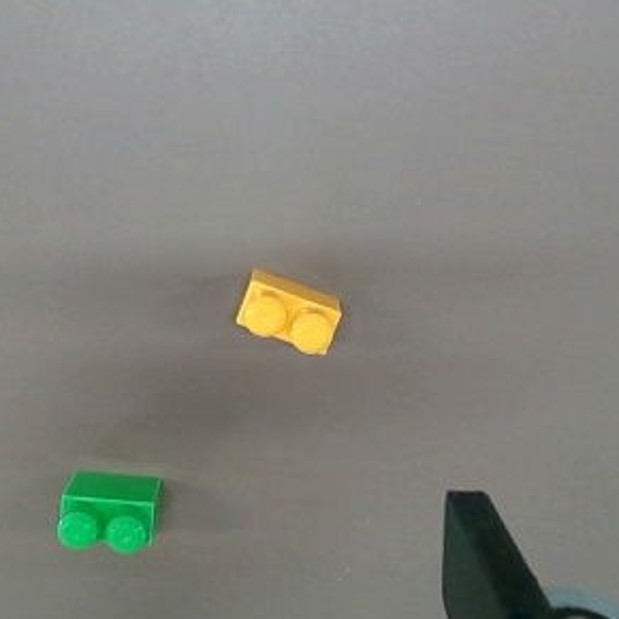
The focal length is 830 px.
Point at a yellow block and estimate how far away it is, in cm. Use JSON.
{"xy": [284, 310], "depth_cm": 52.0}
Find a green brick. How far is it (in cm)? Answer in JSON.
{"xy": [105, 506], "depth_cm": 54.7}
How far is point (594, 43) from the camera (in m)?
0.55
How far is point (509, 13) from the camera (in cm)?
54.3
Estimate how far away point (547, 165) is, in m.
0.56
